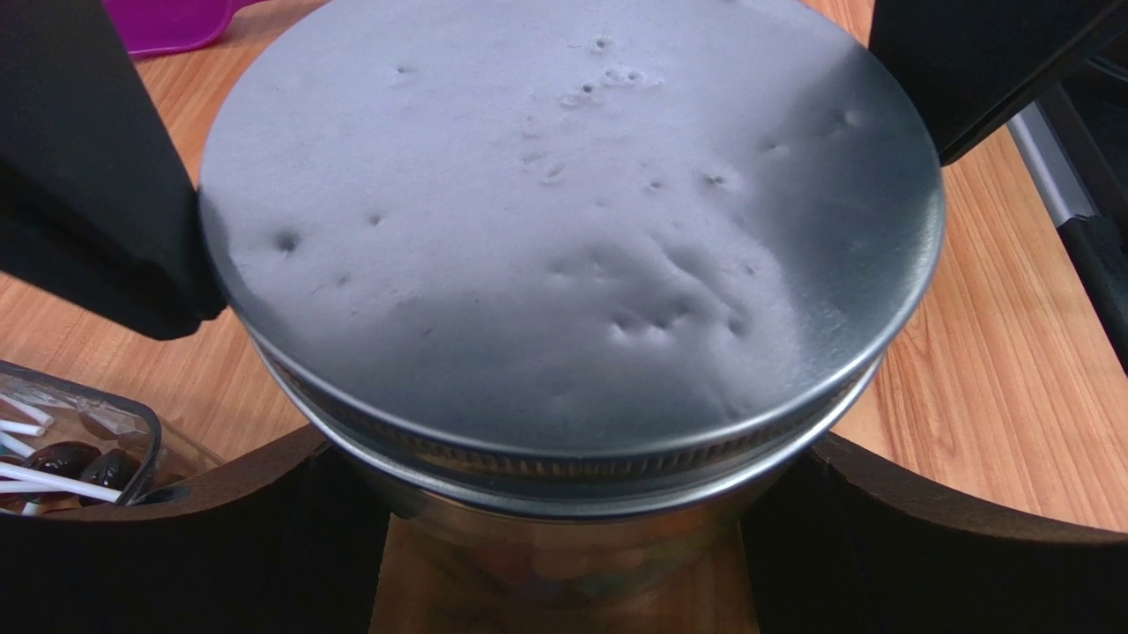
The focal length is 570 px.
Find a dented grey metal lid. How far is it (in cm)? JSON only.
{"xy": [574, 210], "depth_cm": 6.1}
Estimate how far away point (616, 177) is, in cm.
6.3
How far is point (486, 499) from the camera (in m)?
0.059
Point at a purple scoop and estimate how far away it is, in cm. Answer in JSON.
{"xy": [162, 27], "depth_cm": 24.7}
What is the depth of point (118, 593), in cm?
4.0
